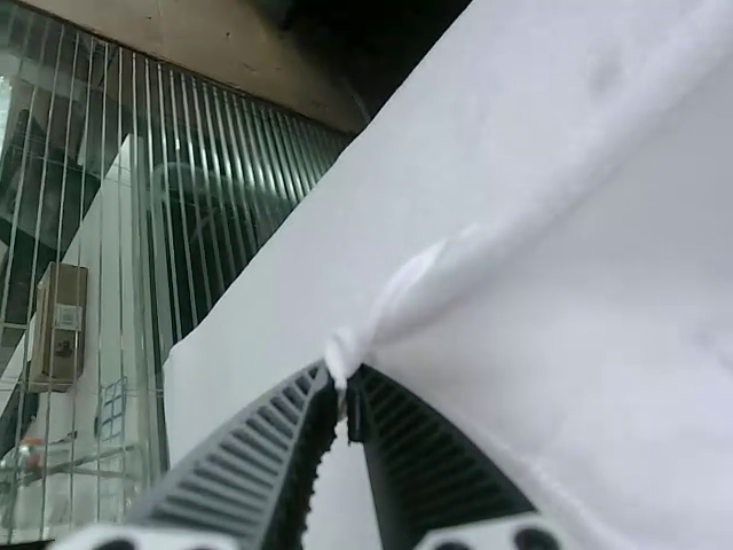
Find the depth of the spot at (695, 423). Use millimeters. Its depth is about 196 millimeters.
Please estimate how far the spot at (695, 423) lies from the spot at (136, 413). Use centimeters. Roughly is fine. ~57 centimeters
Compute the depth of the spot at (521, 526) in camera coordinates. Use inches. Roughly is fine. Estimated at 3 inches.
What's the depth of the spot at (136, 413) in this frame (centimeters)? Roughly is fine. 60 centimeters from the camera.
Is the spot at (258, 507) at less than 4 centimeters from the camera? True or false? False
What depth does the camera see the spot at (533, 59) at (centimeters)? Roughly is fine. It's about 29 centimeters away.
